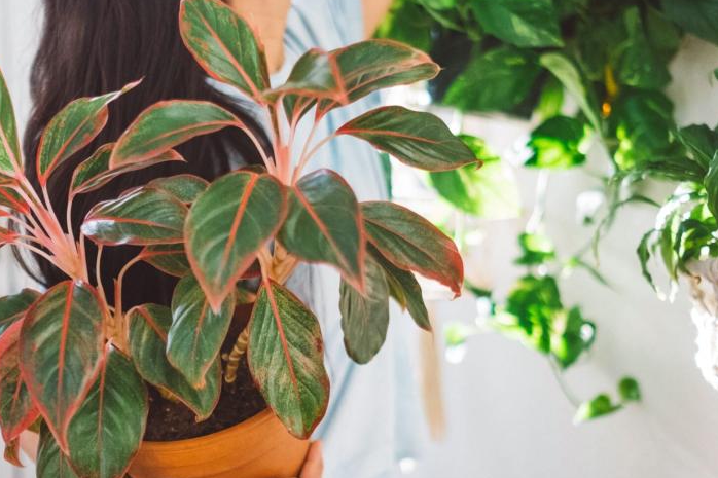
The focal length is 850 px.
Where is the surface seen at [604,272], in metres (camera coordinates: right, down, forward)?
(0.39, 0.05, 1.38)

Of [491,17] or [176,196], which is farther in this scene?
[491,17]

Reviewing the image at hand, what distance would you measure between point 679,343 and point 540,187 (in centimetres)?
32

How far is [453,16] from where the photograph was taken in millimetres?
1280

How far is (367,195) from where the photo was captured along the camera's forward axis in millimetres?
1112

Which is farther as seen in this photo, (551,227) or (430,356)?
(430,356)

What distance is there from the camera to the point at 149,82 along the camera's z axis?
0.90m

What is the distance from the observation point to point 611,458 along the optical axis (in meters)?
1.38

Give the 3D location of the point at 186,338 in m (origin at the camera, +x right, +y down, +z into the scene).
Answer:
(-0.11, 0.06, 0.55)

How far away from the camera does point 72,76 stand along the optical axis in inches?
35.6

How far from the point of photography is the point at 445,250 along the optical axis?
23.2 inches

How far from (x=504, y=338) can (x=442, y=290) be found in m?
0.16

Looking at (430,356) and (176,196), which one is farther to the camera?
(430,356)

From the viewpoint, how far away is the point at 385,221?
0.59m

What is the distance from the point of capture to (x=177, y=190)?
609 mm

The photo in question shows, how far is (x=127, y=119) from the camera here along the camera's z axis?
886mm

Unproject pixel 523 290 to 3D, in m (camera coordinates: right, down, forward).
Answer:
(0.26, 0.08, 1.34)

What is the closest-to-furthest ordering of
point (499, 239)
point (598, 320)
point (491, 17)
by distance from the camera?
point (491, 17) → point (598, 320) → point (499, 239)

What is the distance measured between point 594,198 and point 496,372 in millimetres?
590

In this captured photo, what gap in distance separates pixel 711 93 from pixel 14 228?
89 centimetres

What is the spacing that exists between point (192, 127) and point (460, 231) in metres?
0.96

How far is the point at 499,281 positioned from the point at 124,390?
1.31m

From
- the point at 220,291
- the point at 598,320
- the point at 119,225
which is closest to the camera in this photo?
the point at 220,291
